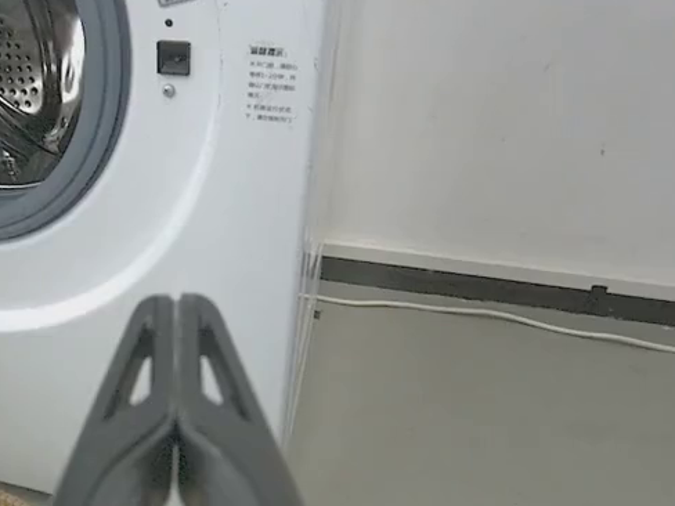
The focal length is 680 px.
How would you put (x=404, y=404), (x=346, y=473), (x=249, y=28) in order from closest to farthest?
(x=249, y=28) < (x=346, y=473) < (x=404, y=404)

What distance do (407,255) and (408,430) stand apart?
1.031ft

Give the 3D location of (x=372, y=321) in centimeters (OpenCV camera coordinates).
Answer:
(4.8, 10.2, 105.9)

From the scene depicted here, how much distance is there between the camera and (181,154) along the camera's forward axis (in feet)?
1.548

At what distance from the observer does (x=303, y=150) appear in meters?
0.445

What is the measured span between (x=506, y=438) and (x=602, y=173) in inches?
15.09

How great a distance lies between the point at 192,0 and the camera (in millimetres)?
423

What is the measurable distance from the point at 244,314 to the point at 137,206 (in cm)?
11.4

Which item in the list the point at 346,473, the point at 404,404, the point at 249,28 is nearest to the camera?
the point at 249,28

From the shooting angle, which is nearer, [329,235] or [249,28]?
[249,28]

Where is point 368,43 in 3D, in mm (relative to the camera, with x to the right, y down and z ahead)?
(36, -278, 950)

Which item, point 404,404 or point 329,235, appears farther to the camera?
point 329,235

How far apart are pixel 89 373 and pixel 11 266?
0.115m

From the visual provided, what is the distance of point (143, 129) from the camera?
0.466 metres

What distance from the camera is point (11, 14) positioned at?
28.08 inches

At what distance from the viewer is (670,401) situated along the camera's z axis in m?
0.971

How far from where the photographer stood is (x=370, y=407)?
89.2 cm

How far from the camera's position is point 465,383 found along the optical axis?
0.956m

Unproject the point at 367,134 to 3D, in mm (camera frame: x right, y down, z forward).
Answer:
(37, -168, 1012)

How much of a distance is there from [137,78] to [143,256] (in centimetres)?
13.6

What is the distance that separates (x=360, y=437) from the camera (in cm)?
84.0

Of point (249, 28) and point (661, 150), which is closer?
point (249, 28)

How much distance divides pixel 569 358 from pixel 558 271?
0.133 meters
